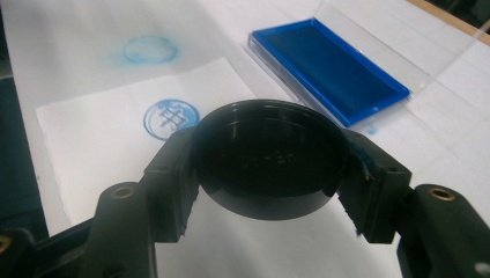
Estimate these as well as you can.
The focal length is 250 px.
For a two-finger grasp, how wide is the shallow black round cap at pixel (x=269, y=147)?
5.2 cm
Pick the farther one: the shallow black round cap at pixel (x=269, y=147) or the paper at pixel (x=108, y=129).
the paper
